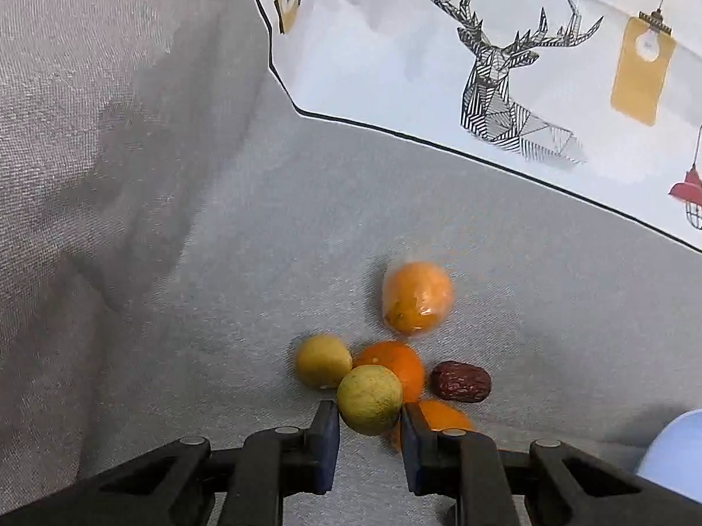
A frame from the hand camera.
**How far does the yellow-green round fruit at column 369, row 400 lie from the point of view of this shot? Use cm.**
I'd say 14.3 cm.

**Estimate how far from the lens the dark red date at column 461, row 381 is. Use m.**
Around 0.220 m.

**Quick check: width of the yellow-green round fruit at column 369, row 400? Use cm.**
It's about 2.3 cm across.

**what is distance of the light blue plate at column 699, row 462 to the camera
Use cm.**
Around 23.1 cm.

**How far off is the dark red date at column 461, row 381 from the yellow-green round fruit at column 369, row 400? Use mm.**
Estimated: 91 mm.

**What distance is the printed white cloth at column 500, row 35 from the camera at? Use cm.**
Close to 34.2 cm.

